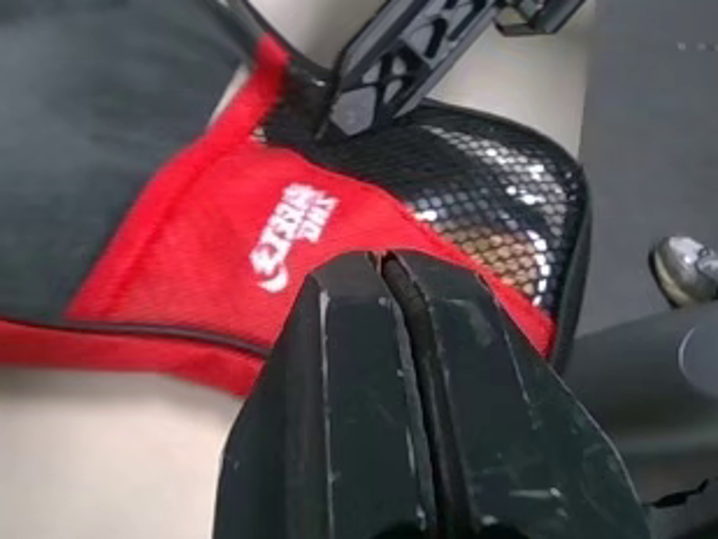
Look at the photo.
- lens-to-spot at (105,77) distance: 271 millimetres
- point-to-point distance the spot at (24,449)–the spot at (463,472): 182 millimetres
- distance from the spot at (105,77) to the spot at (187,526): 133 millimetres
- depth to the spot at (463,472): 63 millimetres
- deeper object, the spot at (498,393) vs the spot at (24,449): the spot at (24,449)
